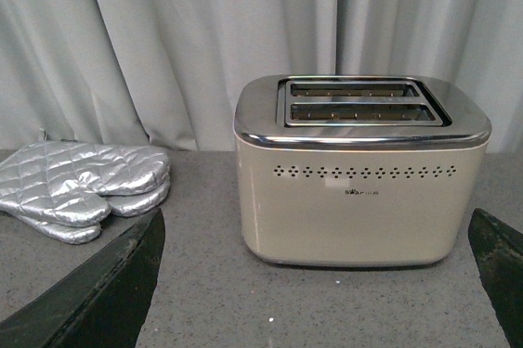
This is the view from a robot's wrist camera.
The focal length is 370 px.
Does the toaster lie left or right of the jaws? Right.
How much approach distance remains between the fingertips and the toaster (inches)? 7.9 inches.
